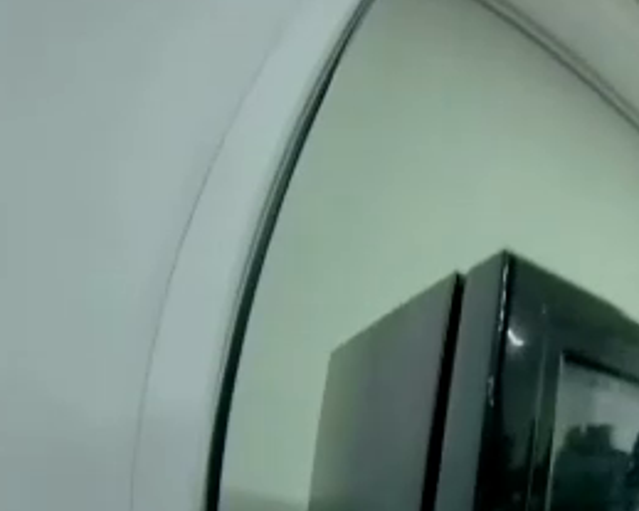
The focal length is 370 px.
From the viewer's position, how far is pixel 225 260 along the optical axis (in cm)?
70.9

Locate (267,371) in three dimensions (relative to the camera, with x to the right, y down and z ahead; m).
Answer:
(-0.120, 0.240, 0.822)

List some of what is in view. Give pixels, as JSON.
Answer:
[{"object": "fridge", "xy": [507, 452]}]

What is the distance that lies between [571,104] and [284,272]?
54.45 inches

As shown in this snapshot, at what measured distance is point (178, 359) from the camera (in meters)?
0.638

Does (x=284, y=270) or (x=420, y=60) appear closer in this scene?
(x=284, y=270)

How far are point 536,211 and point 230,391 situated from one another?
1.068 m

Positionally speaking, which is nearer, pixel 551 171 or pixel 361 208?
pixel 361 208

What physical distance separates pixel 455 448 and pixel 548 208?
128.7cm

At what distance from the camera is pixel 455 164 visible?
1125 millimetres

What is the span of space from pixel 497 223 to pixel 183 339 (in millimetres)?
906

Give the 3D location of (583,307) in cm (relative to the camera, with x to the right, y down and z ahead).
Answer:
(12.4, 1.8, 15.0)

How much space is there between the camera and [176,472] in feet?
1.893

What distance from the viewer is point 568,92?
4.640 ft

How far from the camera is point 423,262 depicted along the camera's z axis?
99.1cm

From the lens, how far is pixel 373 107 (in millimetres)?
1118

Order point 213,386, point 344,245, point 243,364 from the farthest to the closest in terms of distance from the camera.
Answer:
point 344,245 > point 243,364 > point 213,386

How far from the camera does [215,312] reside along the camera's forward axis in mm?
676
